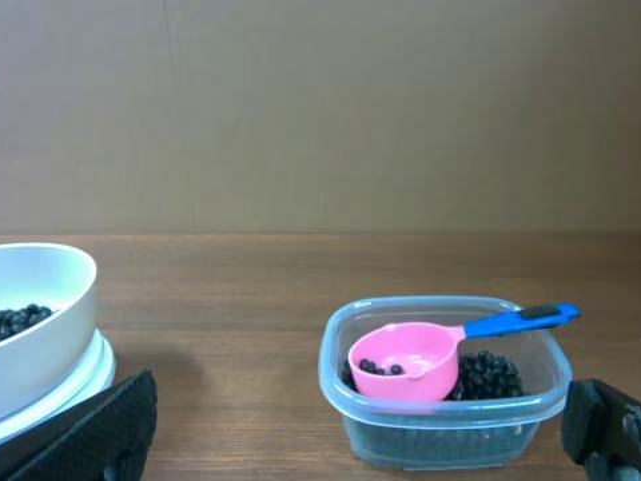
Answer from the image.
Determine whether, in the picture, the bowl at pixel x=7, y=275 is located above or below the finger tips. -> above
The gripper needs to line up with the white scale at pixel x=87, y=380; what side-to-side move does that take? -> left by 20.6 cm
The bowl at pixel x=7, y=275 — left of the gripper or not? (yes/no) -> yes
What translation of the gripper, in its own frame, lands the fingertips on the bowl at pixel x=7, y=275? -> left by 29.8 cm, down by 10.3 cm and forward by 23.5 cm
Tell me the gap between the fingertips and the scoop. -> approximately 22.3 cm
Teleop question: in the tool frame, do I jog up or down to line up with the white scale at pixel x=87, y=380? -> down
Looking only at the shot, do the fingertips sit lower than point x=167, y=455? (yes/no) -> no
